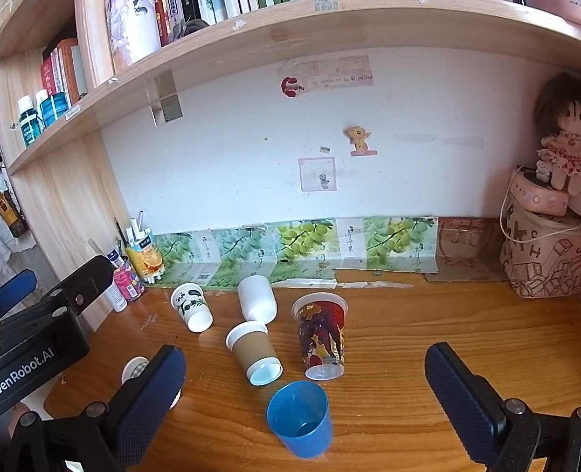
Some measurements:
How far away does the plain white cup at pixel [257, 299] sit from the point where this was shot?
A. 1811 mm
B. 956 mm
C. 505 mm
C
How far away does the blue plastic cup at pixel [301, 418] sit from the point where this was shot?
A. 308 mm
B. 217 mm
A
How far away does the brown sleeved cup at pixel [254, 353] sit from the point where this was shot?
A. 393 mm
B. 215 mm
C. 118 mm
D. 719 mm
A
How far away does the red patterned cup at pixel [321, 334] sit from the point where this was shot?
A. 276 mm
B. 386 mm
B
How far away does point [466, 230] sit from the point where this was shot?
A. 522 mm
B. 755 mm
A
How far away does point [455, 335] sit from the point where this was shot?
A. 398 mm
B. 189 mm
A
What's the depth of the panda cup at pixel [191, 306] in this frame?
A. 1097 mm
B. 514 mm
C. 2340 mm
B
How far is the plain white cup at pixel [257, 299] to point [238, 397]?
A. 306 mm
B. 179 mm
B
